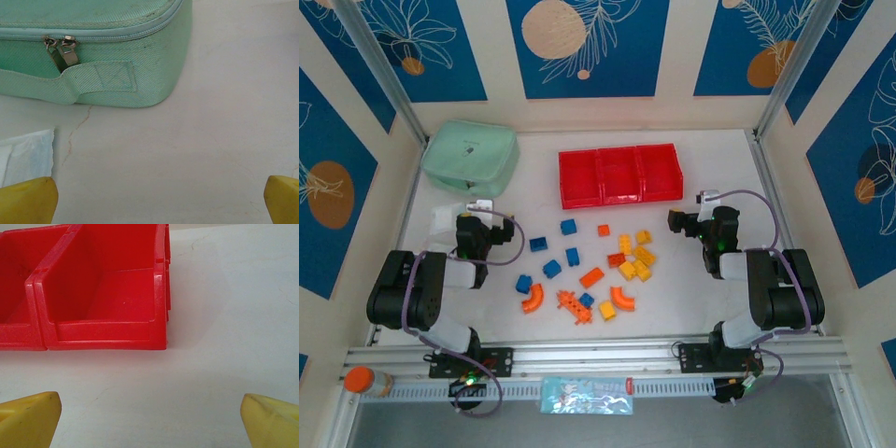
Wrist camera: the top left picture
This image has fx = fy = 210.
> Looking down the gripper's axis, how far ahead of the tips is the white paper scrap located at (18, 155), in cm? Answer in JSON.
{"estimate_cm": 7.8}
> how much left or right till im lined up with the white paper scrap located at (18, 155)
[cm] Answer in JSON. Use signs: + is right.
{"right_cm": -12.5}
